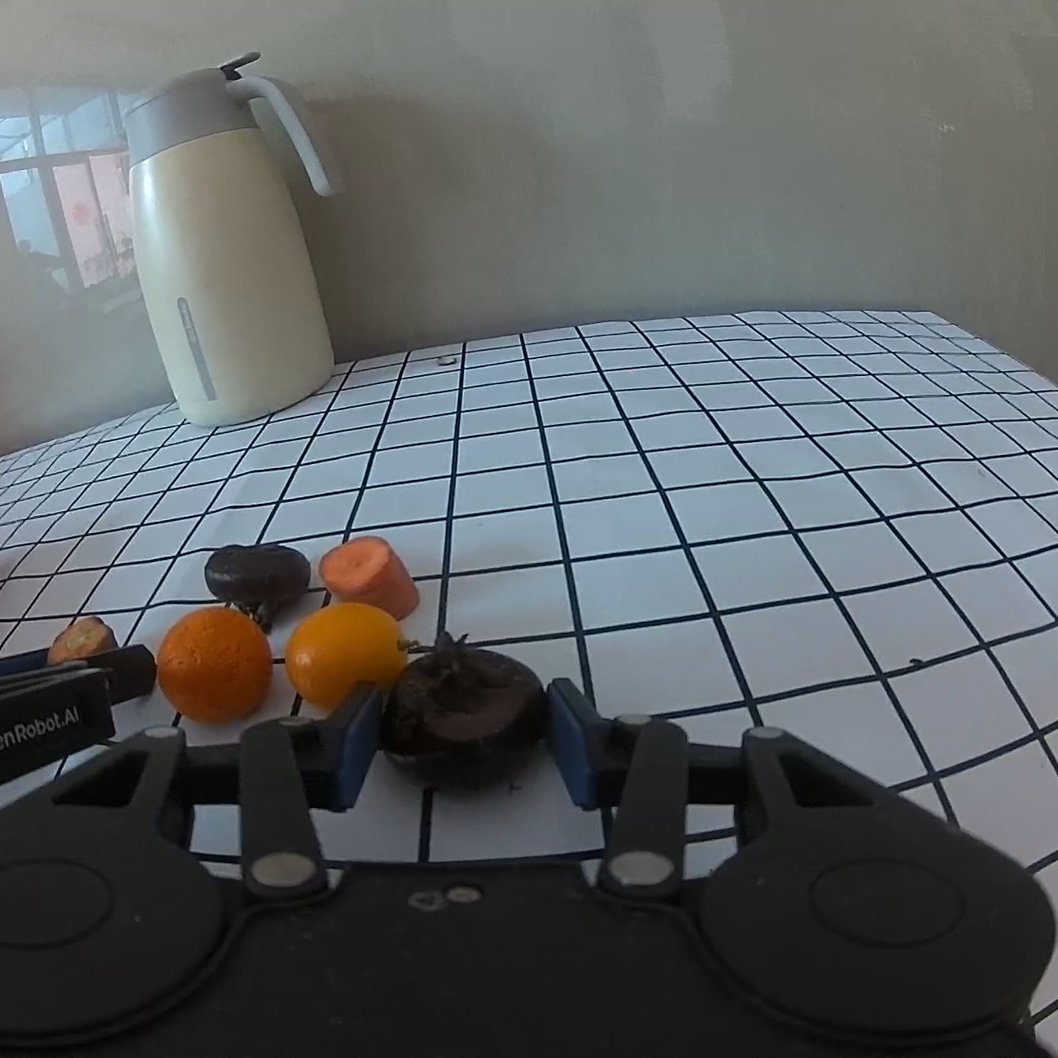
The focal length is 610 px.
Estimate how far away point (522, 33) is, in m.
0.344
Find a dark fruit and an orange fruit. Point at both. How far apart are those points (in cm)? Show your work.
Dark fruit: at (468, 710), depth: about 13.0 cm
Orange fruit: at (215, 659), depth: about 17.2 cm
Difference across the image: about 7.7 cm
Depth difference = 17.2 - 13.0 = 4.2 cm
Total distance = sqrt(difference across the image^2 + depth difference^2) = sqrt(7.7^2 + 4.2^2) = 8.8 cm
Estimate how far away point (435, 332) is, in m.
0.493
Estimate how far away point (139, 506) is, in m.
0.339
